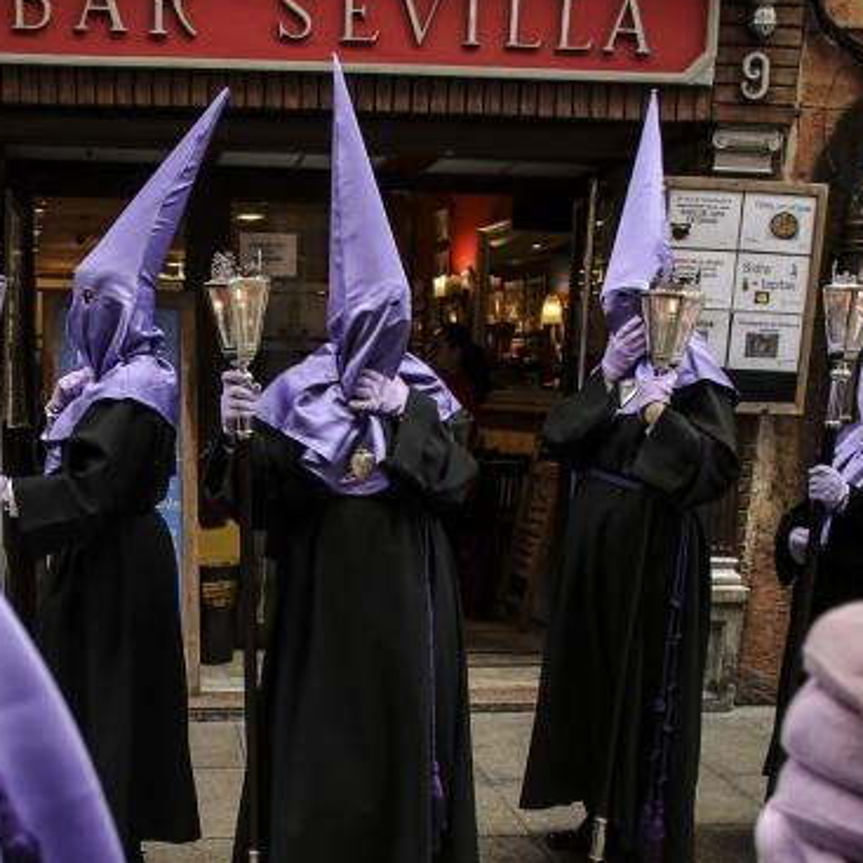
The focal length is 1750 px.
1. Can u tell how long the purple hood cape at pixel (351, 325) is
I need it in m. Digits only.
1.06
2. Report the point-to-point distance between the hooded figure at pixel (363, 593) and the purple hood cape at pixel (351, 325). I need it in m. Digits only.
0.67
